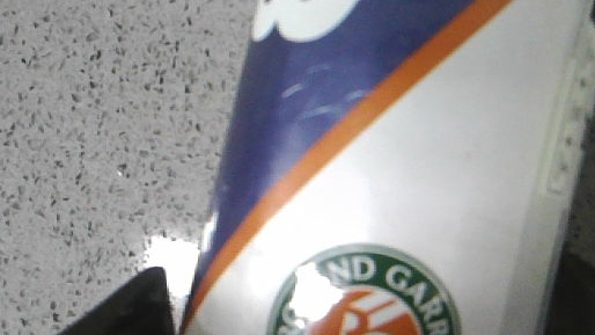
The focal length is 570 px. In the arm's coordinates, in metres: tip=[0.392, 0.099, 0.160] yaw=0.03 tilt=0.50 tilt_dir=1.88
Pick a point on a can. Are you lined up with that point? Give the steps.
Can: at (433, 26)
Going straight down, the gripper lands at: (362, 302)
Gap right in the image: about 0.016 m
Gap up in the image: about 0.046 m
Image right, in the arm's axes = (cos(yaw), sin(yaw)) = (cos(0.03), sin(0.03)) = (1.000, 0.030)
Image up, in the arm's axes = (-sin(yaw), cos(yaw)) = (-0.030, 1.000)
Move = gap right * image right + gap up * image up = 0.016 * (1.000, 0.030) + 0.046 * (-0.030, 1.000) = (0.015, 0.046) m
New position = tip + move = (0.392, 0.099) + (0.015, 0.046) = (0.407, 0.145) m
Distance to move = sqrt(0.015^2 + 0.046^2) = 0.048 m
Lined up (within 0.02 m)? 0.048 >= 0.02, so no
